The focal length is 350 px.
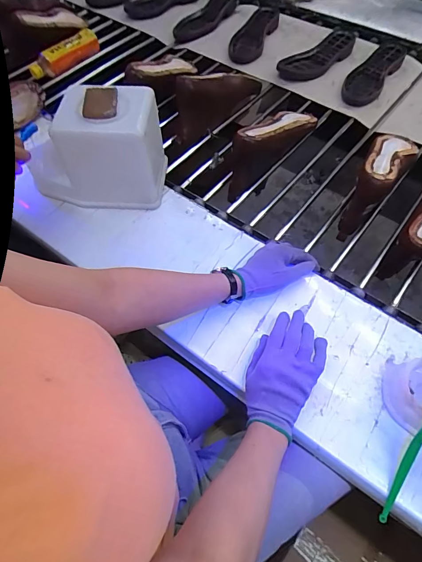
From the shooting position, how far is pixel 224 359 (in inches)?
20.42

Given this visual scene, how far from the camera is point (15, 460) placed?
0.177 metres

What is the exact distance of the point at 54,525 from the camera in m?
0.166

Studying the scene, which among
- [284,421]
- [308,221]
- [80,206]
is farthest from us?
[308,221]

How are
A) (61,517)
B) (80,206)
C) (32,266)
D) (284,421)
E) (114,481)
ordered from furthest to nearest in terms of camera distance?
(80,206), (284,421), (32,266), (114,481), (61,517)

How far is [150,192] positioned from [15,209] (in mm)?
340

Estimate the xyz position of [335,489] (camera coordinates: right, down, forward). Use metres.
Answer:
(0.173, 0.290, 0.489)

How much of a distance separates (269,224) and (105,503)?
0.742 metres

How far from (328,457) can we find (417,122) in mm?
839

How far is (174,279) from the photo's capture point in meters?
0.468

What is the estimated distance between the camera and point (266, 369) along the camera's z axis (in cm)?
44.6

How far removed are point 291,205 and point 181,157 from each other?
32.7 centimetres

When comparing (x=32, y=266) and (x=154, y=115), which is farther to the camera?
(x=154, y=115)

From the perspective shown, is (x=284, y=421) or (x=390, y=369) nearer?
(x=284, y=421)

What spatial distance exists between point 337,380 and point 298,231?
474 mm

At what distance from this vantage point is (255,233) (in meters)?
0.669

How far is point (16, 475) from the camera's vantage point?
17.2 centimetres

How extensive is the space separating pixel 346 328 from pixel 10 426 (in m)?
0.476

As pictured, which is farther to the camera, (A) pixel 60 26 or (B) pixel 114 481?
(A) pixel 60 26

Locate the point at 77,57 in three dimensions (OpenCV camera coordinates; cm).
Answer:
(-36.5, -61.0, 96.1)

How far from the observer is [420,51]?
100.5cm

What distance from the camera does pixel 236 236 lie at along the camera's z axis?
636 millimetres

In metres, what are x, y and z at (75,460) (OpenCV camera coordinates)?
(-0.076, 0.101, 0.198)
